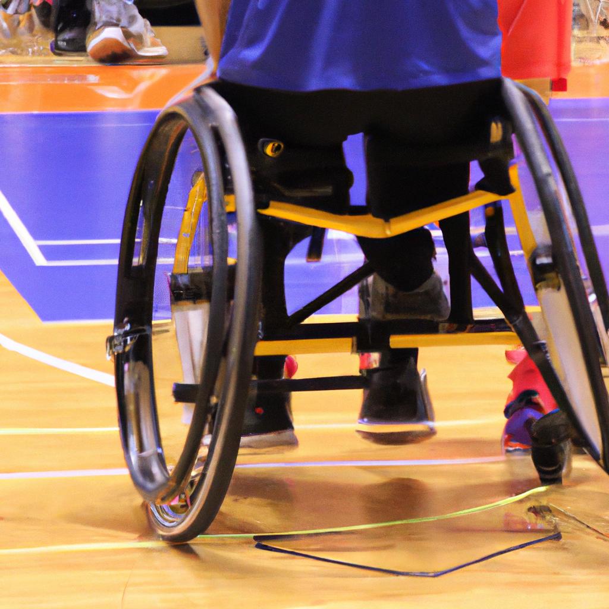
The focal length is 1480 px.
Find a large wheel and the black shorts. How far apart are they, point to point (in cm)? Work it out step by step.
Large wheel: at (186, 313), depth ≈ 199.6 cm
Black shorts: at (379, 135), depth ≈ 193.4 cm
Offset in the image plane ≈ 34.8 cm
Depth offset = 199.6 - 193.4 = 6.2 cm
Distance = sqrt(offset in the image plane^2 + depth offset^2) = sqrt(34.8^2 + 6.2^2) = 35.3 cm
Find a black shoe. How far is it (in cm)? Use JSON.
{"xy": [396, 404], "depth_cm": 235.1}
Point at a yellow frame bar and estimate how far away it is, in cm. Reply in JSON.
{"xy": [394, 223], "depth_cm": 195.2}
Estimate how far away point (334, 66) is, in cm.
184.2
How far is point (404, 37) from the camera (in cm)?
183.5
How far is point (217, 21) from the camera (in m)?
1.987
